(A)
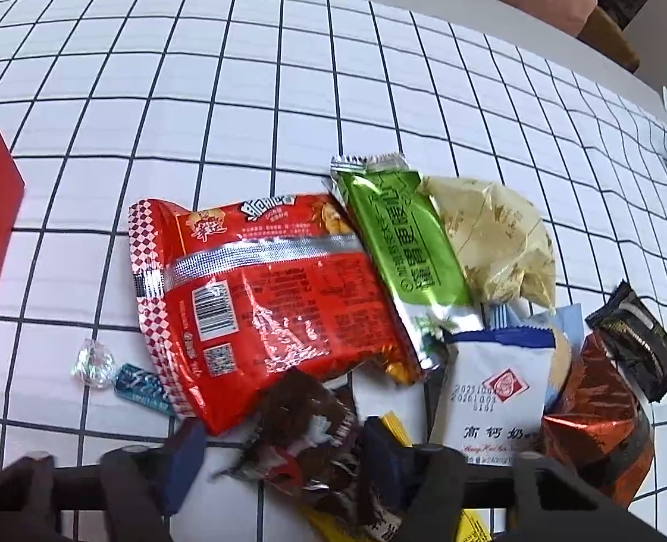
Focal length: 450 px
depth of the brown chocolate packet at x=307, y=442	13.9 cm
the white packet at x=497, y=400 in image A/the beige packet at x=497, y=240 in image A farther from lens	the beige packet
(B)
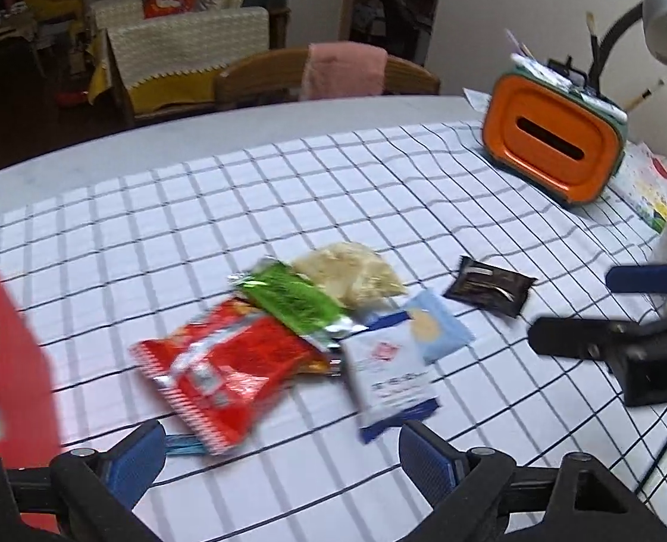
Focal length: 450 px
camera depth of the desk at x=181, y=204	44.4 cm
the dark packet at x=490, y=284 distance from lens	38.6 cm
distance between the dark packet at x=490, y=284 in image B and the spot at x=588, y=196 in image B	26.7 cm
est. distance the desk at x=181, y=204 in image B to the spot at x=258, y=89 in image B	41.4 cm
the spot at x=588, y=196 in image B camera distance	52.1 cm
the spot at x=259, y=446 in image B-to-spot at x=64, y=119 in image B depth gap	176.2 cm
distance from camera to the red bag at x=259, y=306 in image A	16.0 cm
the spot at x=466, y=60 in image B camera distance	114.2 cm
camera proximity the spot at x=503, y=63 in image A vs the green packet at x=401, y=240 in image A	the green packet at x=401, y=240 in image A
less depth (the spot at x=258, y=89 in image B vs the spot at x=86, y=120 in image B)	the spot at x=258, y=89 in image B
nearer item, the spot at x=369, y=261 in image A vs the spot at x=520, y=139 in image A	the spot at x=369, y=261 in image A
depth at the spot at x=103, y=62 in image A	24.2 cm
